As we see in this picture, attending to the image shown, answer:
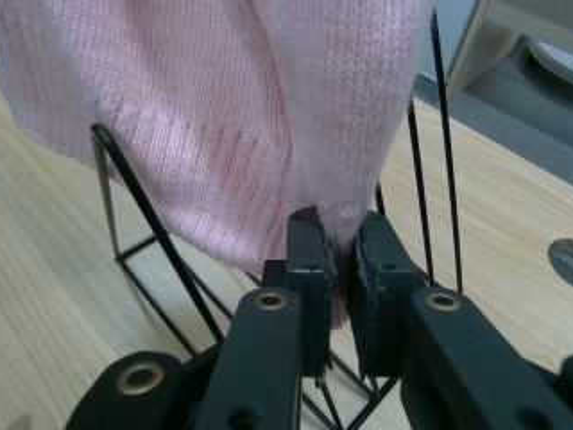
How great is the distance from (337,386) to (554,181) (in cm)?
28.5

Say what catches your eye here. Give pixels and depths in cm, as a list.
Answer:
- beanie (228, 126): 12.3 cm

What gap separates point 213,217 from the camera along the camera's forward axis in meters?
0.140

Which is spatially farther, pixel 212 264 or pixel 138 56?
pixel 212 264

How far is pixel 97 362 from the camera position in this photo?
9.46 inches

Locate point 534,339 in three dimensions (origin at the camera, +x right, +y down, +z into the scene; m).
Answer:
(0.170, 0.085, 0.258)

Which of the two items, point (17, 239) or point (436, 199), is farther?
point (436, 199)

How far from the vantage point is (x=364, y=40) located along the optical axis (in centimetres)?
6.9

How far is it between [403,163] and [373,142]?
295 mm

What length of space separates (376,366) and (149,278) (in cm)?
22.9

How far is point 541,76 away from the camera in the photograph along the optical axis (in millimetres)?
1563

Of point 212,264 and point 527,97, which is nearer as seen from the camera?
point 212,264

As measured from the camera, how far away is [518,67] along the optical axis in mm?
1604

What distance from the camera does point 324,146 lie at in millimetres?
84

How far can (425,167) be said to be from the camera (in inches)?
14.07

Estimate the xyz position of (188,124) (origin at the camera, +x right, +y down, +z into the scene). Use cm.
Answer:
(-3.1, -2.9, 12.7)

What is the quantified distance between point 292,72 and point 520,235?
30.4cm

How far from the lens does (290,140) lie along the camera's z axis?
0.106 metres
